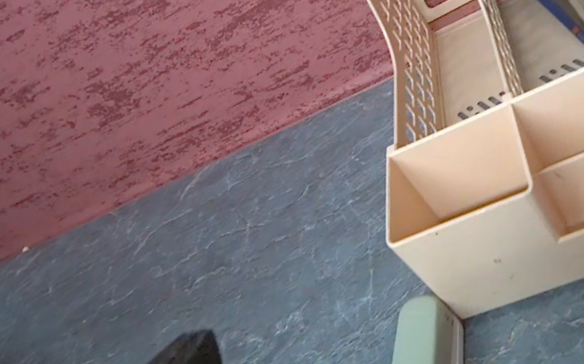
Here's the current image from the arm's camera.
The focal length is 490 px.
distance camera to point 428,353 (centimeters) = 28.1
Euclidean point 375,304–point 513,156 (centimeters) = 14.8
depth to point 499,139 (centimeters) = 28.4
